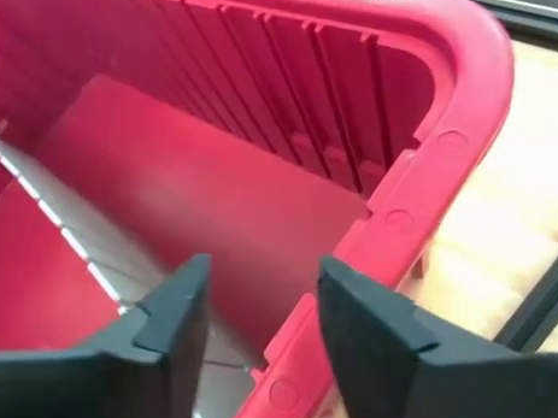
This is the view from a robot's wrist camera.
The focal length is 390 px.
From the viewpoint of this photo, the spot at pixel 530,176 is 0.318 meters away.
The range from the camera to the spot at pixel 163,399 is 0.059 meters.
For the spot at pixel 25,129 versus the spot at pixel 374,243, closer to the camera is the spot at pixel 374,243.
Between the spot at pixel 373,342 and the spot at pixel 29,304, the object deeper in the scene is the spot at pixel 29,304.
The spot at pixel 423,325 lies at roughly 0.070 meters from the camera.
